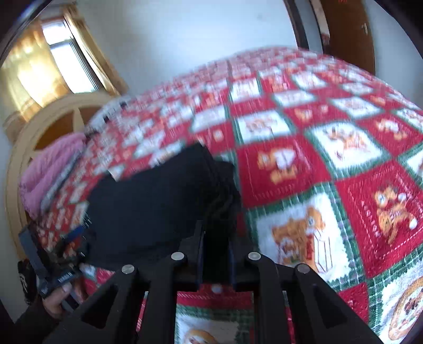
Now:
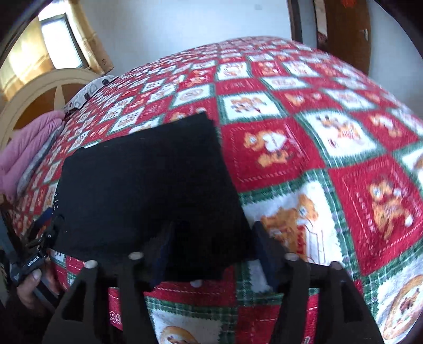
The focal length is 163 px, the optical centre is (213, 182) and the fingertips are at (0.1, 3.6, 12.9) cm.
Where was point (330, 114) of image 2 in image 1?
[337, 126]
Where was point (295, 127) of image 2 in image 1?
[304, 143]
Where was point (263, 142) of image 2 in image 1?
[275, 160]
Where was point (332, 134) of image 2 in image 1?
[338, 147]
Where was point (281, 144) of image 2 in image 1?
[291, 160]
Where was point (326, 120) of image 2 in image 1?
[332, 134]
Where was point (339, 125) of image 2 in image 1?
[345, 136]
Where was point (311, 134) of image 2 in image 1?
[318, 149]
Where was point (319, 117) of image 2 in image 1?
[326, 131]
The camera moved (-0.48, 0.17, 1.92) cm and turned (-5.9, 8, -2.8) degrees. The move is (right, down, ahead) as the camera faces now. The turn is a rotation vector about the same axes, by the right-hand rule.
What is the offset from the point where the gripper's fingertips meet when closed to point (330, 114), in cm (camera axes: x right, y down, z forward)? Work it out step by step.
In image 1: (337, 126)
Lens distortion: too large to triangulate
Depth by eye ≈ 15.7 cm
Right of the camera ≈ 15.3 cm
Down from the camera ≈ -8.7 cm
From the fingertips = (right, down, depth) - fingertips = (15.3, -8.7, 15.7) - (0.1, 3.6, 12.9) = (15.2, -12.3, 2.8) cm
If I closed now, would that point be between the fingertips? no
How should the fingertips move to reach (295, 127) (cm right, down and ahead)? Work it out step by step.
In image 1: (304, 143)
Lens distortion: too large to triangulate
Depth by eye ≈ 15.9 cm
Right of the camera ≈ 9.3 cm
Down from the camera ≈ -6.1 cm
From the fingertips = (right, down, depth) - fingertips = (9.3, -6.1, 15.9) - (0.1, 3.6, 12.9) = (9.2, -9.7, 3.0) cm
If I closed now, would that point be between the fingertips? no
